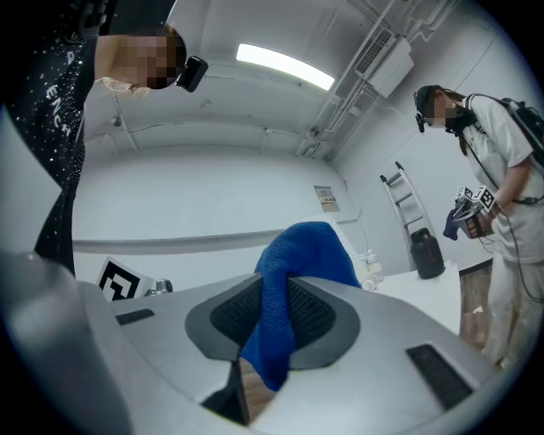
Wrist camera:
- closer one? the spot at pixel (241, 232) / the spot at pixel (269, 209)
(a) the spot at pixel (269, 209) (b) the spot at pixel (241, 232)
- b
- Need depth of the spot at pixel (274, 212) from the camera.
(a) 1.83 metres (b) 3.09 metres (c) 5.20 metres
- a
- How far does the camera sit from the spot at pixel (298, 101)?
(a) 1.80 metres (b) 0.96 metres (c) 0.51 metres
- a
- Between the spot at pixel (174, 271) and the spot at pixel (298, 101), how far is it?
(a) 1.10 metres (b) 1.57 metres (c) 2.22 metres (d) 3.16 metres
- d
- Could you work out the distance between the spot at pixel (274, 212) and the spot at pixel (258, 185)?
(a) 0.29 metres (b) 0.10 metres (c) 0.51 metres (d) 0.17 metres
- c
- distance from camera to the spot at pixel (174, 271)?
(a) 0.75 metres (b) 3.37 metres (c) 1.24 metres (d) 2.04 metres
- c
